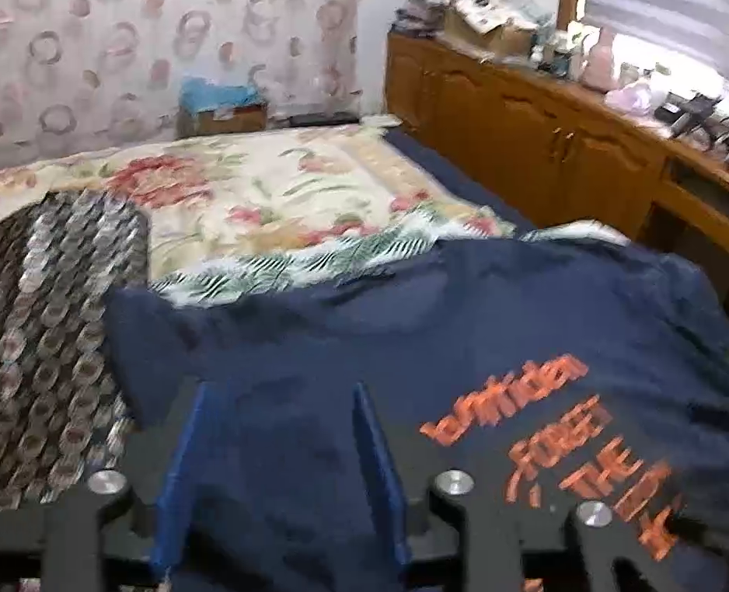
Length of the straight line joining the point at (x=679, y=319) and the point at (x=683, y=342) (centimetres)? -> About 2.8 cm.
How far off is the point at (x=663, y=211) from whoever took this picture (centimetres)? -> Approximately 128.6 cm.
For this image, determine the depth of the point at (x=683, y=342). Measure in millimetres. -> About 386 mm.
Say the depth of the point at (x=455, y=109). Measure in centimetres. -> It's 194.3 cm away.
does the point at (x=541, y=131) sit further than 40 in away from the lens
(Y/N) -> Y
